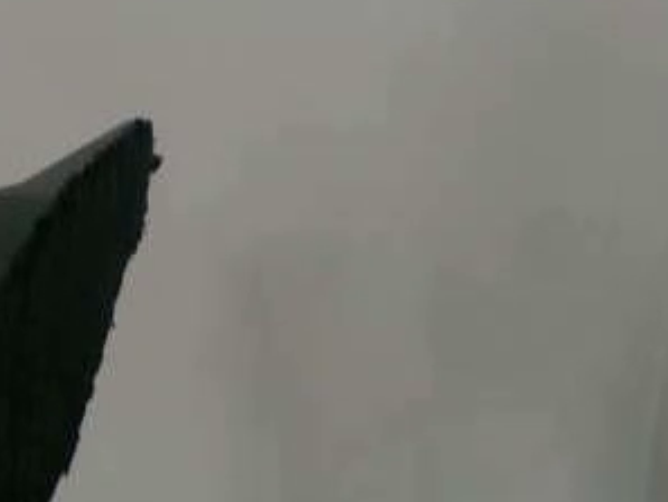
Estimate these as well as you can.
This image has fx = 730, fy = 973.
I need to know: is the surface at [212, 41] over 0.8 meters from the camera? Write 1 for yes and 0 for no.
0

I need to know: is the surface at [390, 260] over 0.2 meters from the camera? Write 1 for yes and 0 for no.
1

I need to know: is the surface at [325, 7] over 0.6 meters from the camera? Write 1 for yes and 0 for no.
0

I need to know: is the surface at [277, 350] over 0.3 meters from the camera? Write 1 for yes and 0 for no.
1

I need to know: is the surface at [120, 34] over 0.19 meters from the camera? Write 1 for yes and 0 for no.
1

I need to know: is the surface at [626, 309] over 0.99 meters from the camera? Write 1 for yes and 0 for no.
0

